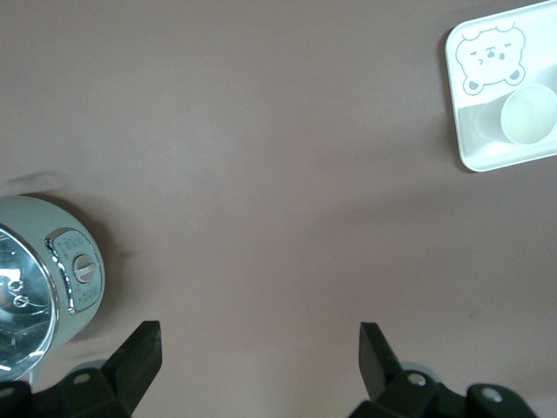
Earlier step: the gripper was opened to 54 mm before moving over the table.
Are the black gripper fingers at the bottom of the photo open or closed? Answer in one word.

Open

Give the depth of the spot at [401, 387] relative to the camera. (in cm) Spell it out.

Ten centimetres

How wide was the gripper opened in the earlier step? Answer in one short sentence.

The gripper was opened to 54 mm.

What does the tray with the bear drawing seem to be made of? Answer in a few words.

Smooth white plastic

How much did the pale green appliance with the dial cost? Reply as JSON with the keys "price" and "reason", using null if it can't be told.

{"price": null, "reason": "The photo doesn't show what the appliance cost."}

